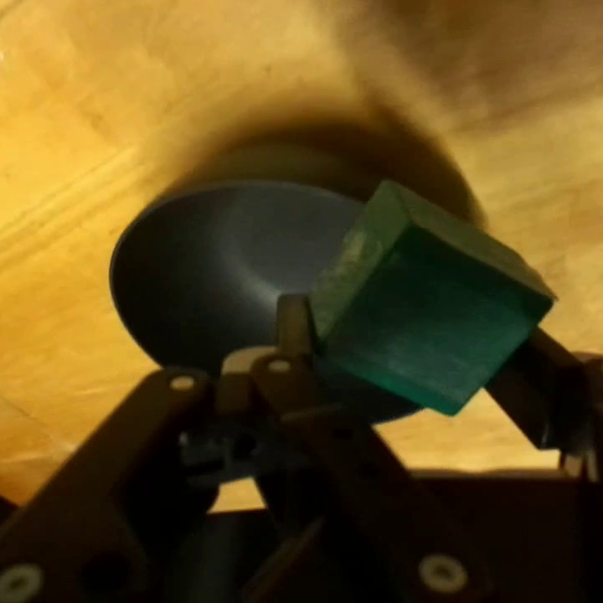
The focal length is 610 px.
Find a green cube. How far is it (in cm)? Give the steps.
Location: (433, 309)
Opposite edges: (330, 264), (498, 370)
Size in pixels = √((498 - 330)² + (370 - 264)²) = 199 px
True size ≈ 4.8 cm
Distance = focal length × true size / size in pixels = 610 × 4.8 / 199 = 14.7 cm
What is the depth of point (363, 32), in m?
0.245
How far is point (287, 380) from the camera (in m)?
0.119
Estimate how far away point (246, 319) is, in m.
0.375
